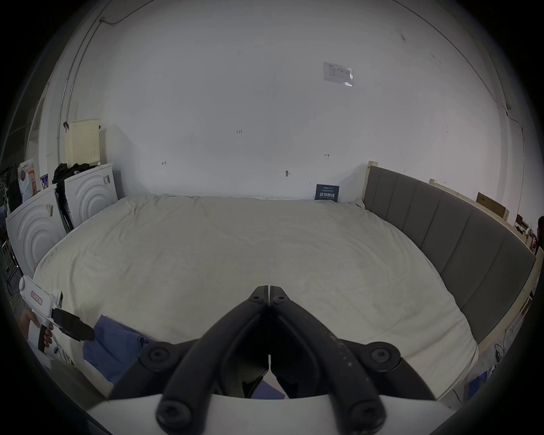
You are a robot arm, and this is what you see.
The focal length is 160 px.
[request] Say how far point (359, 138) is from the white wall @ (264, 102). Answer in cm. Digits only.
[reply] 70.7
[request] closer to camera: point (338, 325) or point (214, 261)?
[reply] point (338, 325)
[request] Estimate how far from the lens point (238, 271) is. Answer in cm. Digits only.
[reply] 45.2
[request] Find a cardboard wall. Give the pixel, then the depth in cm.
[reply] not in this picture
